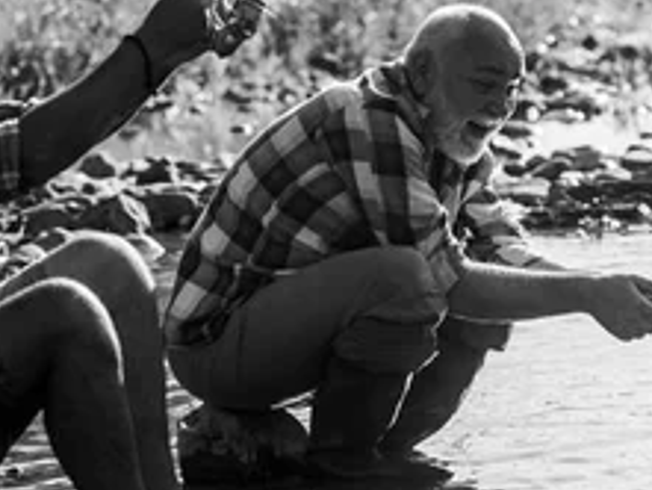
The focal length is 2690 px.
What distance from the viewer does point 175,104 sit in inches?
614

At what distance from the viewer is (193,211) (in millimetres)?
11210

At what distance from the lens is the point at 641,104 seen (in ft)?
50.9

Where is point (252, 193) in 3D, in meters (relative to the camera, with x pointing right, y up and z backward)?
(-0.17, 0.12, -6.23)

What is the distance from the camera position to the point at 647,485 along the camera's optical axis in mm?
6314

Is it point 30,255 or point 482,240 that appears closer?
point 482,240

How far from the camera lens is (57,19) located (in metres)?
15.2

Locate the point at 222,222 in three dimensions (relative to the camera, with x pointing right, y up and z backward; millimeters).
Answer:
(-240, 52, -6296)

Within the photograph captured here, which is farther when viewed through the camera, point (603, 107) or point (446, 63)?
point (603, 107)

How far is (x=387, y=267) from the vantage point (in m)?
6.00

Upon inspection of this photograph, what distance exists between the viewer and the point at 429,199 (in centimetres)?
609

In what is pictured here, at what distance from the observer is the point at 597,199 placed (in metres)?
11.2

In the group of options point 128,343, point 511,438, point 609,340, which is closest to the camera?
point 128,343

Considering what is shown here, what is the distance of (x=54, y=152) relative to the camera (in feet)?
16.2

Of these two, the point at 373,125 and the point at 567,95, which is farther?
the point at 567,95

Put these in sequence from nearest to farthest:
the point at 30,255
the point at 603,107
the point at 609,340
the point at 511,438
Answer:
the point at 511,438 < the point at 609,340 < the point at 30,255 < the point at 603,107

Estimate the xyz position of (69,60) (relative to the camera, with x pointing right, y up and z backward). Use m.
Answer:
(-1.40, 1.01, -14.82)

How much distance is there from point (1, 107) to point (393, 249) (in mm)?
921

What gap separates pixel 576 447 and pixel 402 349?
2.66 ft

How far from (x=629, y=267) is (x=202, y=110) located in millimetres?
5942

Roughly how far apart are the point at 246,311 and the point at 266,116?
866 cm

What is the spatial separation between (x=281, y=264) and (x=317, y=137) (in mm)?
323

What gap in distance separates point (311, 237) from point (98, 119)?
1326mm
